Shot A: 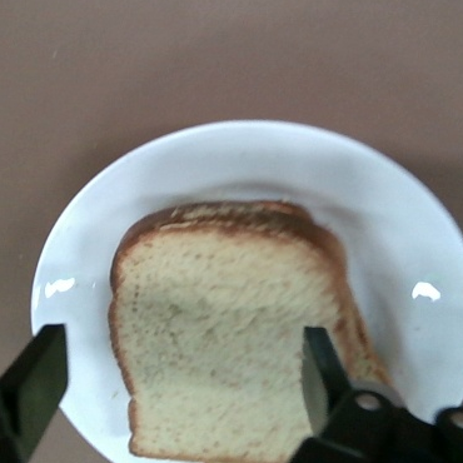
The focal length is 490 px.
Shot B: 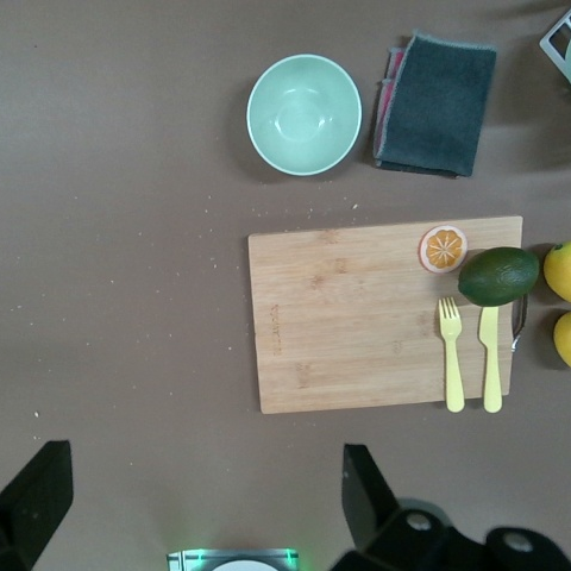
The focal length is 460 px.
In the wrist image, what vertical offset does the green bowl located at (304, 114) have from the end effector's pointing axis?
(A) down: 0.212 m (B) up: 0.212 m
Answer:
(B)
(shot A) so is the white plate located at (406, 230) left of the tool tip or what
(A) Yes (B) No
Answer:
(B)
